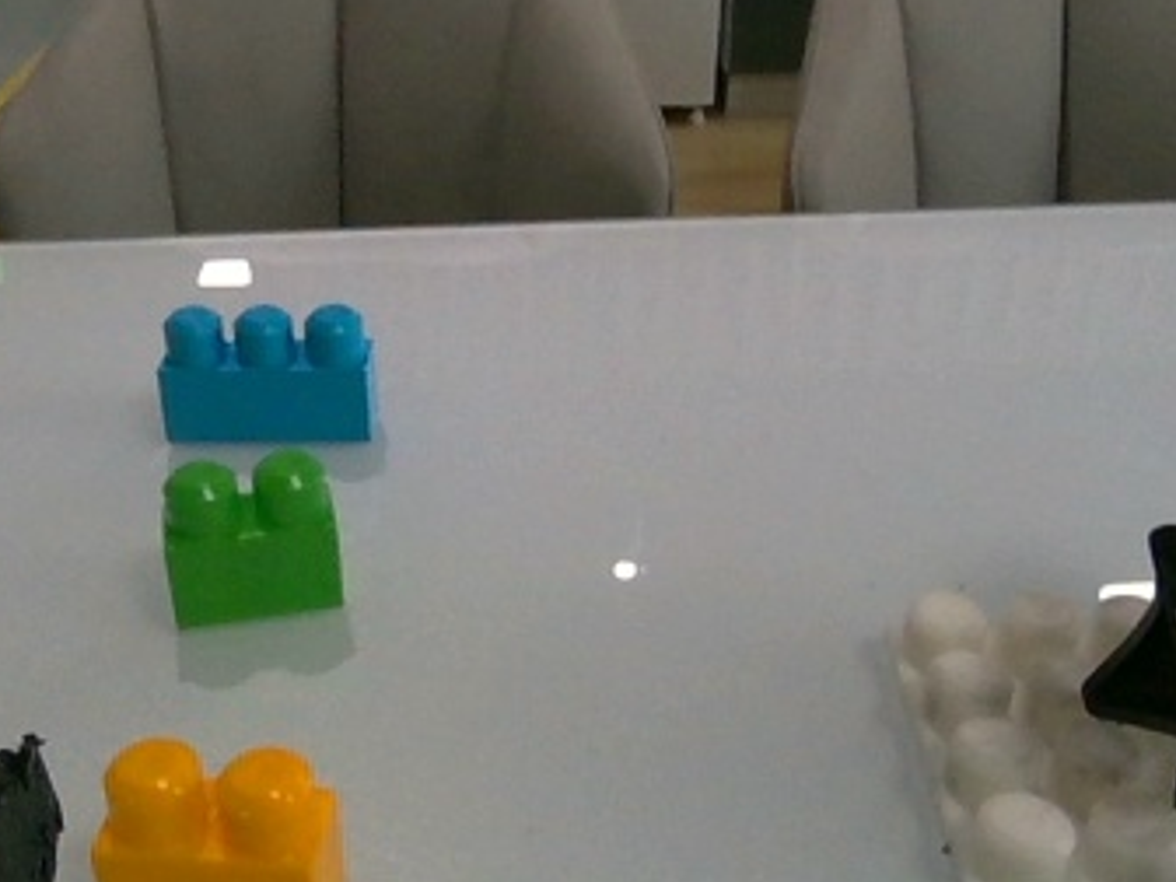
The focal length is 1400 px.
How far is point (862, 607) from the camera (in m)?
0.54
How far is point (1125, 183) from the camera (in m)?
1.06
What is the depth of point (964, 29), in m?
1.02
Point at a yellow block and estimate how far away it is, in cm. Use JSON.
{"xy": [222, 852], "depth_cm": 38.1}
